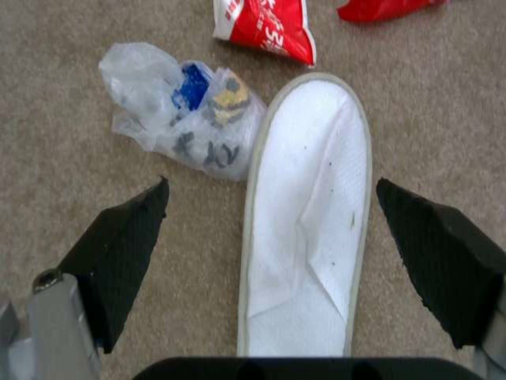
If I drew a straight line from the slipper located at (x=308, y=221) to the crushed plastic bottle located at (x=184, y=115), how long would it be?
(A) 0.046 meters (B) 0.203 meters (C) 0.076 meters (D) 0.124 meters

D

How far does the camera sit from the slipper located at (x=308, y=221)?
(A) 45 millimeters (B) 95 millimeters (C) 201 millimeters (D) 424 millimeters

C

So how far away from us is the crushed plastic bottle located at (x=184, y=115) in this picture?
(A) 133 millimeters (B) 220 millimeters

B

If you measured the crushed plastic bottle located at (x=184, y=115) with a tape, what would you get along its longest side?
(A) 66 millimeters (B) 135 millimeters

B

